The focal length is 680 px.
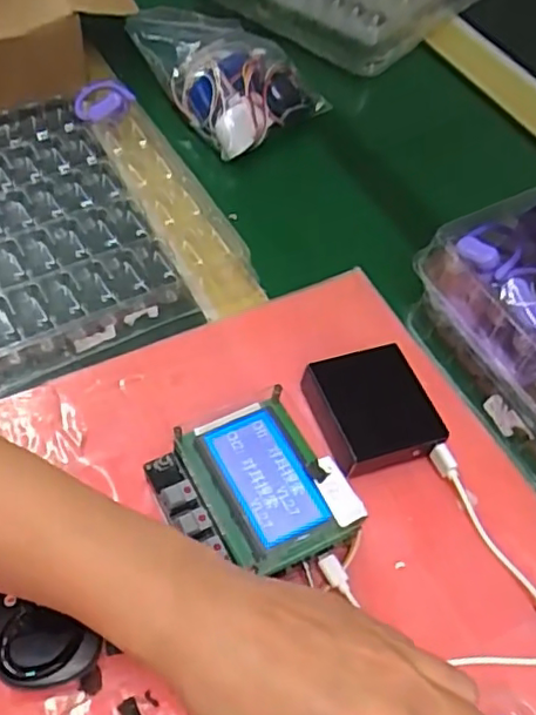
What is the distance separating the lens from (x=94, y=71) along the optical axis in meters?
0.635

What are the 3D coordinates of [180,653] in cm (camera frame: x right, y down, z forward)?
(-3.3, 11.0, 24.8)

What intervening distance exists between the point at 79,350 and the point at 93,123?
23.5 centimetres

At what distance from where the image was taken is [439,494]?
1.402 ft

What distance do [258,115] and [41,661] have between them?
18.26 inches

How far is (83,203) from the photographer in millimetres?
542

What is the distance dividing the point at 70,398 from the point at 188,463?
108mm

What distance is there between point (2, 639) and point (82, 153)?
1.318 ft

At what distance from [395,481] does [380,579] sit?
63 mm

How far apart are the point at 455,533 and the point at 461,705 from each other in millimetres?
145

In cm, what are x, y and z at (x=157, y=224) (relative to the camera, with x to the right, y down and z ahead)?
(-8.8, -10.5, 54.1)

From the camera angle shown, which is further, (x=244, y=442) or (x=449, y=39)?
(x=449, y=39)

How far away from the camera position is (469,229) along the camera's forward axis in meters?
0.458

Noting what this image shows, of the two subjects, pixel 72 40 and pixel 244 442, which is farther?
pixel 72 40

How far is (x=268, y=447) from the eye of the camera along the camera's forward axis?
0.391 metres

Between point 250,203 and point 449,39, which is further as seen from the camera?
point 449,39

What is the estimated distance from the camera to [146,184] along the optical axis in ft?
1.791

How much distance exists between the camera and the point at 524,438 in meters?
0.452

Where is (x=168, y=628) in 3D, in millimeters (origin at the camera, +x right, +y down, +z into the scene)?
(-38, 102, 250)

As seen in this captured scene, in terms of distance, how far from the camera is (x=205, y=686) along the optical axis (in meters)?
0.246

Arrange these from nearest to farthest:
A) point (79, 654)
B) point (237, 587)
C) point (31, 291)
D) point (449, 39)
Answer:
point (237, 587)
point (79, 654)
point (31, 291)
point (449, 39)

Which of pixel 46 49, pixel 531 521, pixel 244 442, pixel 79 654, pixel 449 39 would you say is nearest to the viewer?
pixel 79 654

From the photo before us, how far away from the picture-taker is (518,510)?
0.435 m
